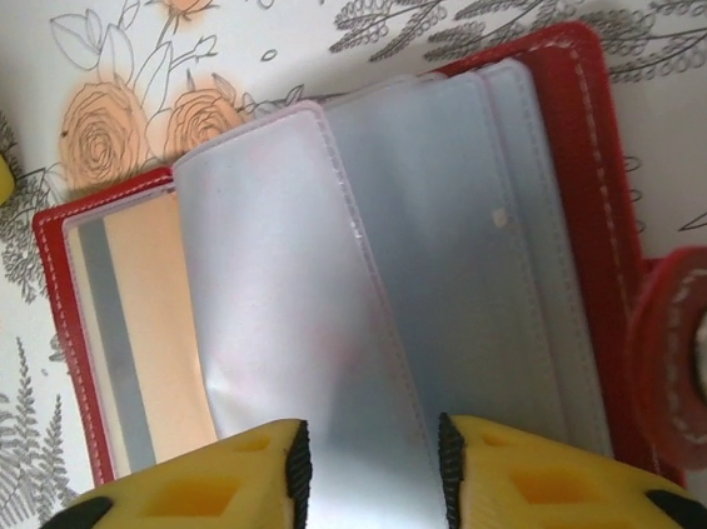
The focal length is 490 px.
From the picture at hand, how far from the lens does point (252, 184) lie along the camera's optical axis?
99mm

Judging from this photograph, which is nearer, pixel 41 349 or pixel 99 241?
pixel 99 241

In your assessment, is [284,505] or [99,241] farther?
[99,241]

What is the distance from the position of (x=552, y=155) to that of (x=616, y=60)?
0.02 metres

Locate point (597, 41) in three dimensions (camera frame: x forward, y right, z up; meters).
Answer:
(0.079, 0.041, 0.037)

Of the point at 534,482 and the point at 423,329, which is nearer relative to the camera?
the point at 534,482

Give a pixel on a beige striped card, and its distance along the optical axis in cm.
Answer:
[140,329], 13.9 cm

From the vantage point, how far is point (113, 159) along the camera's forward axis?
0.14 metres

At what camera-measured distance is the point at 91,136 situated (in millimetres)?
147

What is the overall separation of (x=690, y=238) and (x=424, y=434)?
0.06m

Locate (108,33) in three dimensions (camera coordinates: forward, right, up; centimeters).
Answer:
(13.9, -7.0, 6.6)

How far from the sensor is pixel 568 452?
0.07m

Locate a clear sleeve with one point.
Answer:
(290, 303)

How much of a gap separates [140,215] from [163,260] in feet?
0.04

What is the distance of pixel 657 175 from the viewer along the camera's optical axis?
79mm

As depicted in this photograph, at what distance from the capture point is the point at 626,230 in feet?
0.27

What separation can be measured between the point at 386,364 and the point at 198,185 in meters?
0.06

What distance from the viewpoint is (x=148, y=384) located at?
14.2cm

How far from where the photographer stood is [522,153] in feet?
0.28
